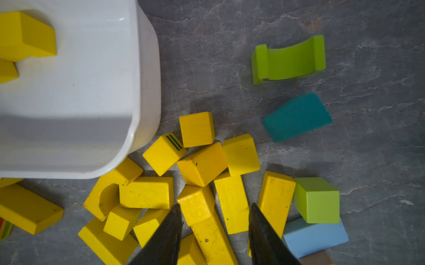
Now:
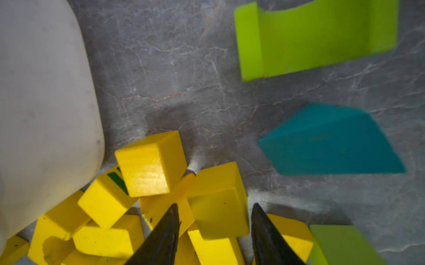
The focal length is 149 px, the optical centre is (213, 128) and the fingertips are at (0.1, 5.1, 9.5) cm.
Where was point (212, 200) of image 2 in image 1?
[239, 146]
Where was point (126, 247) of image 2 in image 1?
[164, 197]
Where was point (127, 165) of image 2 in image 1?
[185, 125]
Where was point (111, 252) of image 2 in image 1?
[151, 203]
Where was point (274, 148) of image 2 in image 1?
[272, 122]
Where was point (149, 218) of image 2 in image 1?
[195, 163]
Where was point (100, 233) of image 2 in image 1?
[145, 187]
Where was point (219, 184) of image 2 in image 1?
[241, 138]
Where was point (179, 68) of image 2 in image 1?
[216, 74]
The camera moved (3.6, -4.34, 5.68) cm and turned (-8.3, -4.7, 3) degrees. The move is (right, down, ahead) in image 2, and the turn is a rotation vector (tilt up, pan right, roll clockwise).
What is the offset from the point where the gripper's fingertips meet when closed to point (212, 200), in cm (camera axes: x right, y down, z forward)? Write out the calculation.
Match in image 1: (239, 146)
Lens distortion: small
With the camera's turn undone = (239, 146) rotated by (8.3, 4.7, -3) degrees = (252, 123)
Shift in y = 123 - 200 = -77 px
Pixels from centre = 123 - 128 = -5 px
Depth = (focal length * move down - pixels from centre * move ahead) / shift = (149 * (-4.34) - (-5) * 5.68) / (-77) = (-646.66 - (-28.4)) / (-77) = -618.26 / (-77) = 8.0 cm
Right of the camera ≈ -0.1 cm
Down from the camera ≈ 3.6 cm
From the fingertips = (right, down, depth) - fingertips = (-0.1, 3.6, 8.0) - (0.1, 5.1, 9.5) = (-0.2, -1.5, -1.5) cm
Between the fingers? no
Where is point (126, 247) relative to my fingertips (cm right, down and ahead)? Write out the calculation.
Match in image 1: (164, 197)
Lens distortion: small
With the camera's turn undone = (164, 197) rotated by (8.3, 4.7, -3) degrees = (182, 173)
Shift in y = 173 - 247 = -74 px
Pixels from centre = 173 - 128 = 45 px
Depth = (focal length * move down - pixels from centre * move ahead) / shift = (149 * (-4.34) - 45 * 5.68) / (-74) = (-646.66 - 255.6) / (-74) = -902.26 / (-74) = 12.2 cm
Right of the camera ≈ -7.1 cm
Down from the camera ≈ 9.1 cm
From the fingertips = (right, down, depth) - fingertips = (-7.1, 9.1, 12.2) - (0.1, 5.1, 9.5) = (-7.2, 4.0, 2.7) cm
Between the fingers? no
